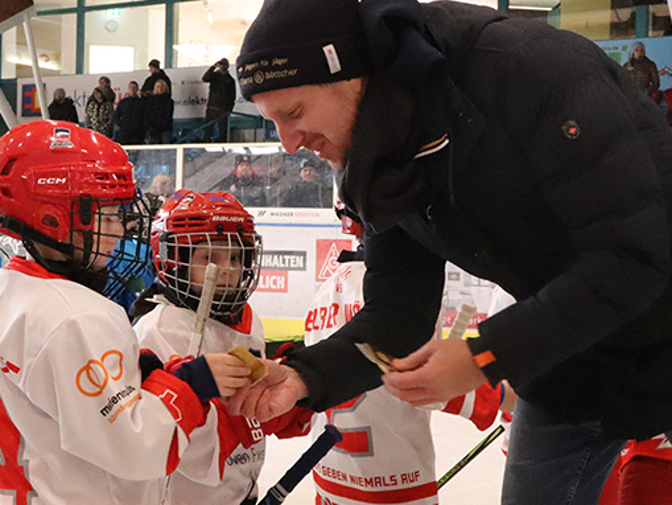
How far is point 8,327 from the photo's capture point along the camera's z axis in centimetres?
185

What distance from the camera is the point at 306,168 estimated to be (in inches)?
351

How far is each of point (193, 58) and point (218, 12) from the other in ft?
2.53

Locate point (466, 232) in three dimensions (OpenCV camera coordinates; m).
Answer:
(0.21, -0.03, 1.71)

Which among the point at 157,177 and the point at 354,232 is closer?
the point at 354,232

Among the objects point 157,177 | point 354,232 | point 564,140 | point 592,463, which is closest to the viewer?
point 564,140

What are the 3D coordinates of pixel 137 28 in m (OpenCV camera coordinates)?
(-3.02, -3.40, 15.95)

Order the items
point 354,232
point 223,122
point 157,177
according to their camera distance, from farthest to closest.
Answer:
point 223,122 → point 157,177 → point 354,232

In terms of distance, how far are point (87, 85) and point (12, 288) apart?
44.8 ft

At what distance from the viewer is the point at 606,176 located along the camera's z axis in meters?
1.51

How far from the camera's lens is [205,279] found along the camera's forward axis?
7.28 feet

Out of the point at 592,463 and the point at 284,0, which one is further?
the point at 592,463

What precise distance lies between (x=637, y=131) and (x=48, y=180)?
1.07 meters

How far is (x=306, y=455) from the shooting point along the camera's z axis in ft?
7.70

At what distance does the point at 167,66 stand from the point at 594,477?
14163 millimetres

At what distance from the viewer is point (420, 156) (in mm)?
1605

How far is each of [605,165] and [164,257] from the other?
3.77ft

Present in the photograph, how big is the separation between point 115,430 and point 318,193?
282 inches

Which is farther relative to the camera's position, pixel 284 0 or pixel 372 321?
pixel 372 321

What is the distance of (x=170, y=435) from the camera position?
70.7 inches

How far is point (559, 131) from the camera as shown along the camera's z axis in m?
1.53

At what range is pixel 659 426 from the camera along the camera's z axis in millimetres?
1734

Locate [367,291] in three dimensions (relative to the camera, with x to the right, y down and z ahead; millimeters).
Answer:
(57, 73, 1986)
